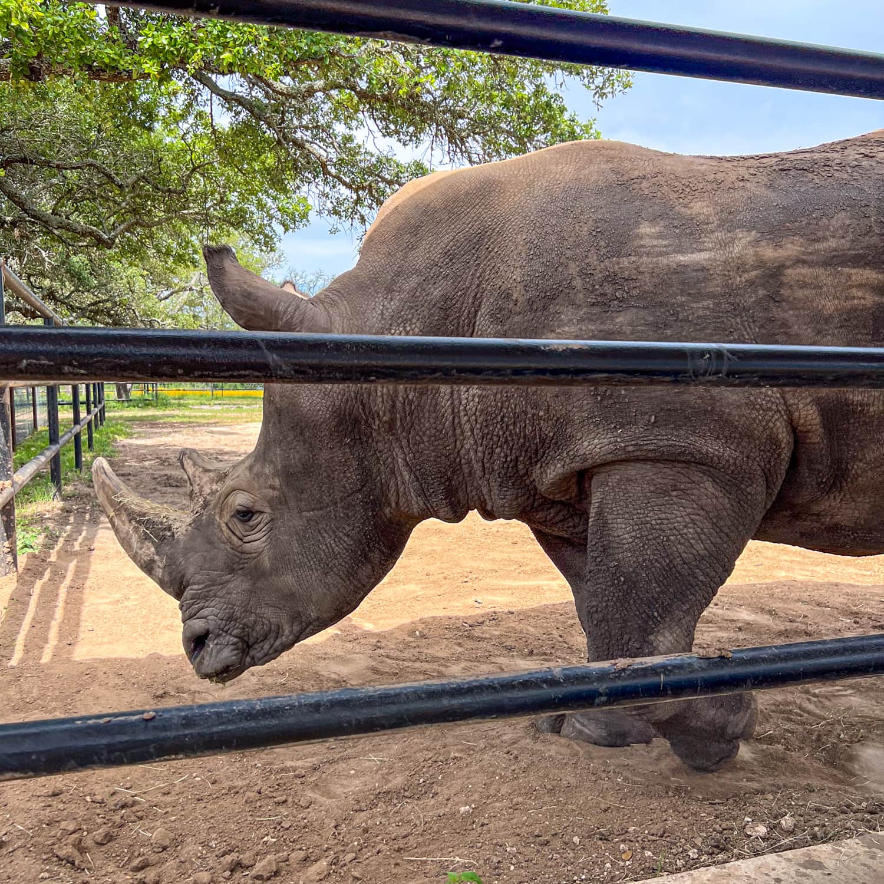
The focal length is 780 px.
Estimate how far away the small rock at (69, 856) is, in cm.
258.4
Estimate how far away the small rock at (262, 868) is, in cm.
249.6
